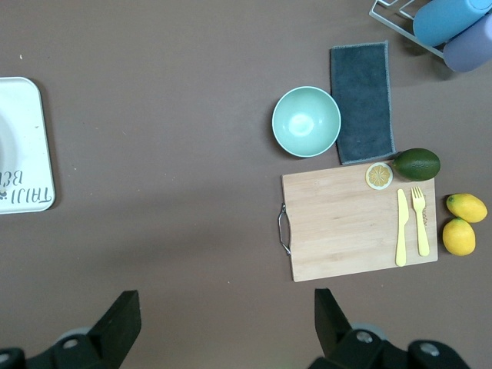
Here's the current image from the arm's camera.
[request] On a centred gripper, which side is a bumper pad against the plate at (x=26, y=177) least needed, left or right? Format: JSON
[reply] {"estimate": "right"}
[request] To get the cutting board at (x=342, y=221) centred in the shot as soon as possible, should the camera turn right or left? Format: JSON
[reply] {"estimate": "right"}
